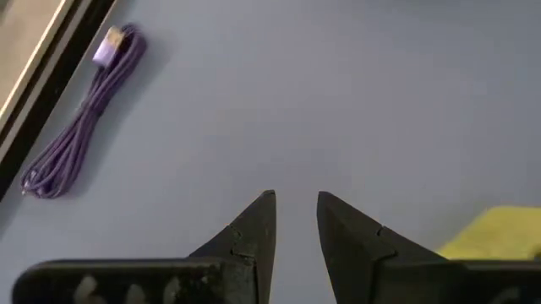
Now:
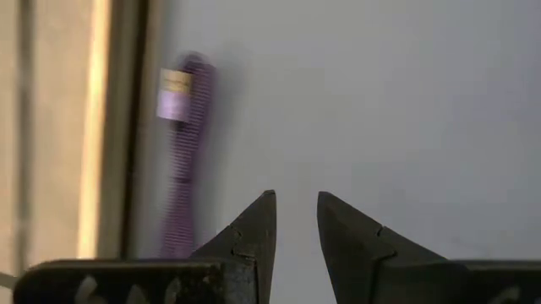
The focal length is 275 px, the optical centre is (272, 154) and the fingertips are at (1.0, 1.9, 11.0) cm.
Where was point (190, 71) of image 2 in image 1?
[124, 35]
